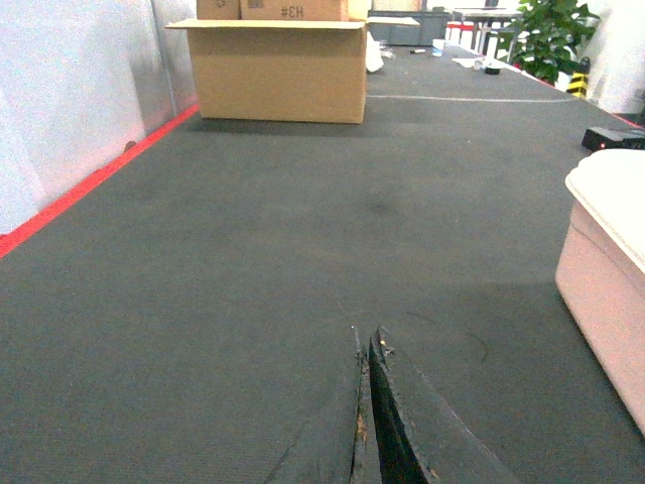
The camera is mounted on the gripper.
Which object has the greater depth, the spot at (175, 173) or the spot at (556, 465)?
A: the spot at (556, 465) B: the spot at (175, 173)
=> B
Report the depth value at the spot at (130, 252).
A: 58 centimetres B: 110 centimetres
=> A
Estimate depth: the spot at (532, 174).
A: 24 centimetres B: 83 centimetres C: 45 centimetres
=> B
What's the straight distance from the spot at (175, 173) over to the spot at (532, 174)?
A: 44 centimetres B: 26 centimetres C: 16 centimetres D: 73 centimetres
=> D
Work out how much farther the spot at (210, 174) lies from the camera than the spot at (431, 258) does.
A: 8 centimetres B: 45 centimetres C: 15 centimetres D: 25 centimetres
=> D
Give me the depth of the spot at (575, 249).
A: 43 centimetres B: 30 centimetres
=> A
